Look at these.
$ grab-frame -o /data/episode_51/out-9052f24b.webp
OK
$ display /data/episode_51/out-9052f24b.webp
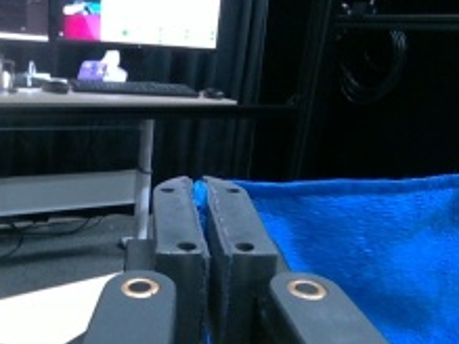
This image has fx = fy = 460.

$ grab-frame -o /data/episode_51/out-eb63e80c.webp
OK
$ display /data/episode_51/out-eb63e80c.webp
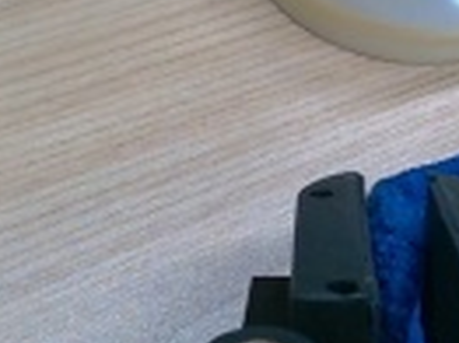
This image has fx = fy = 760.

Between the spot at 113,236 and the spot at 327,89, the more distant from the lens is the spot at 327,89.
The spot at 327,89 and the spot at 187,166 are 3cm apart.
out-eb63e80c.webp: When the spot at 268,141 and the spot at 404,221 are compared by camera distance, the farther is the spot at 268,141.
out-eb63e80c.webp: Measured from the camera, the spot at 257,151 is 14cm away.
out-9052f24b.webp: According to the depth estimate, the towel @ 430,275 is 19cm from the camera.
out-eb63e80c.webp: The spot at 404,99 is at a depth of 15cm.
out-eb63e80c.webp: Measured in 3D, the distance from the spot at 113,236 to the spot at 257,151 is 3cm.
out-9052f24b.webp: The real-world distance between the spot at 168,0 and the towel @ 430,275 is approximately 165cm.
